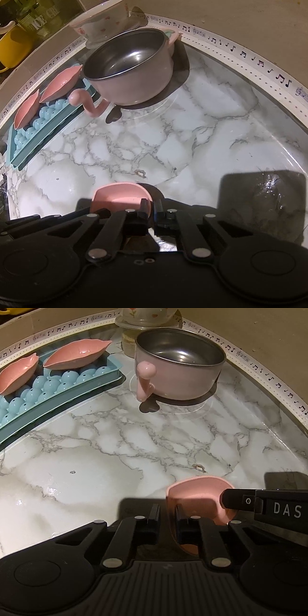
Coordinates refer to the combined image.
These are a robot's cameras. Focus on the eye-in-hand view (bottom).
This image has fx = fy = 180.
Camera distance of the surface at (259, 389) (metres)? 0.230 metres.
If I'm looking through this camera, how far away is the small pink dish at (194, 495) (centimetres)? 17.0 centimetres.
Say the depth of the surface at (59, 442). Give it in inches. 7.8 inches.
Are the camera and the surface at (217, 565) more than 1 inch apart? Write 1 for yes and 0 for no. 1
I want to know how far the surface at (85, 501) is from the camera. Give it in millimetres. 170 millimetres.
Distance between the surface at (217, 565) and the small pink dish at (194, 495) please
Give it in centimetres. 11.6 centimetres.
